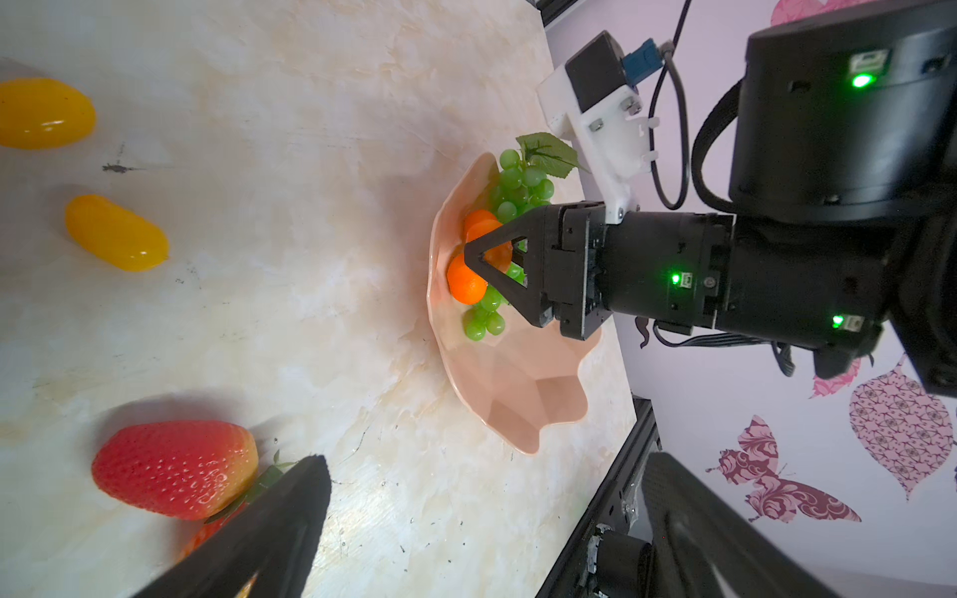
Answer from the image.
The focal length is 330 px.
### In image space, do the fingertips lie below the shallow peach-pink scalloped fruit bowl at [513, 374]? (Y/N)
Y

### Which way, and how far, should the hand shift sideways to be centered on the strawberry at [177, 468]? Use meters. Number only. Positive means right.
-0.135

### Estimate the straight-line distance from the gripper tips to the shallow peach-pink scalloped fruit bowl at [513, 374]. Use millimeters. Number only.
253

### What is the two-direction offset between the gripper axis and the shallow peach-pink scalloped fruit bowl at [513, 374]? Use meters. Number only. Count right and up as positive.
[0.033, -0.143]

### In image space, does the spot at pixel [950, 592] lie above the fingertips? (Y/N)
N

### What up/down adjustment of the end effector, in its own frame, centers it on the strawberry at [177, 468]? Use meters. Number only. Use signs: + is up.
-0.046

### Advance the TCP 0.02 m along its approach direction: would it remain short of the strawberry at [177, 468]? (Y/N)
Y

